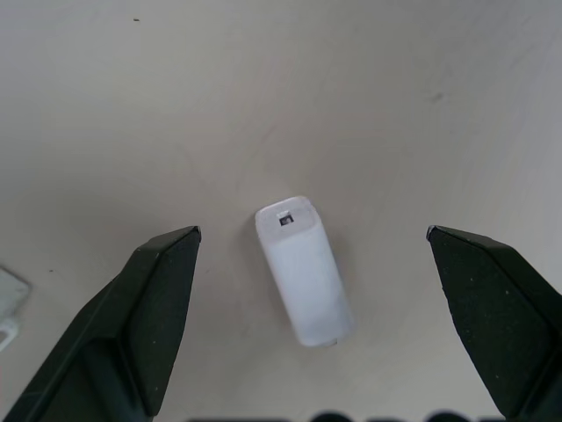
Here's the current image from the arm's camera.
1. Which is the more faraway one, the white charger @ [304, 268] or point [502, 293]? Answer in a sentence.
Seen from the camera, of the white charger @ [304, 268] and point [502, 293] the further one is the white charger @ [304, 268].
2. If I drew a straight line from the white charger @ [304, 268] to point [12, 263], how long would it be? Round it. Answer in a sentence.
In the real scene, the white charger @ [304, 268] and point [12, 263] are separated by 0.11 m, point to point.
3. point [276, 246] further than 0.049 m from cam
Yes
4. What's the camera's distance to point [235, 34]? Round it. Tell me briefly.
The depth of point [235, 34] is 0.12 m.
